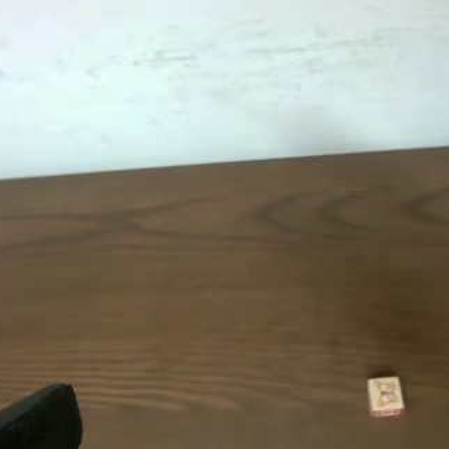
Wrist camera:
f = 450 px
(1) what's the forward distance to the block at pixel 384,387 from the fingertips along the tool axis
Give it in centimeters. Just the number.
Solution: 26.4
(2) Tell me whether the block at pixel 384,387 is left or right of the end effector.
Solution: right
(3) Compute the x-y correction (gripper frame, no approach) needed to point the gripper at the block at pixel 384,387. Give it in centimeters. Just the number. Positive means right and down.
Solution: [10.0, 24.2]
